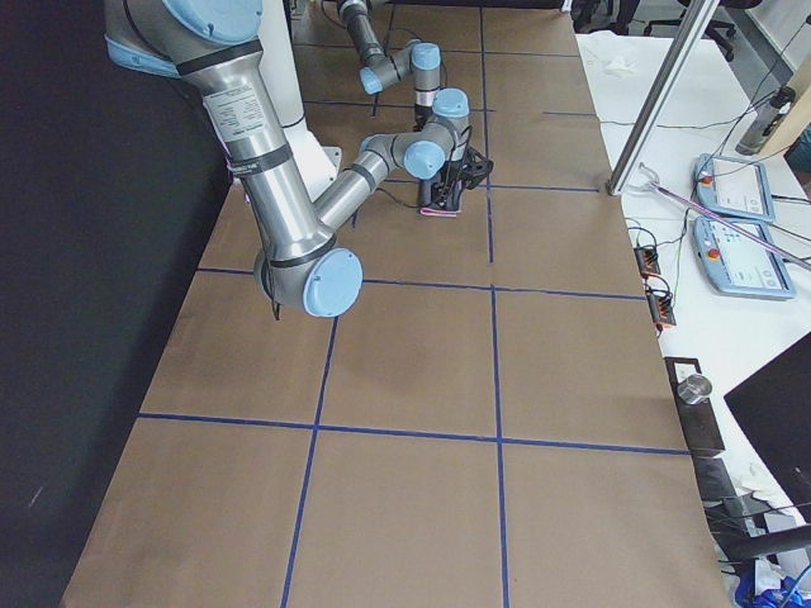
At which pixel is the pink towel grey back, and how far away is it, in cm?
(445, 213), 139.4 cm
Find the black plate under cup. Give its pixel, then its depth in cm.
(700, 423), 106.4 cm
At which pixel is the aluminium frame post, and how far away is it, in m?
(700, 19), 1.013 m
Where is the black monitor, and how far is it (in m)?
(773, 403), 0.878 m
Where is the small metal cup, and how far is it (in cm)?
(693, 389), 108.0 cm
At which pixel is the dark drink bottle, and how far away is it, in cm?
(782, 96), 156.0 cm
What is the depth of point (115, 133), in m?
1.000
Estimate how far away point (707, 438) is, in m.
1.044
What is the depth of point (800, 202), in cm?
157.4
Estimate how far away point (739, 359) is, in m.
1.228
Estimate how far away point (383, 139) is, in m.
1.035
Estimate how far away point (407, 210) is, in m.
1.398
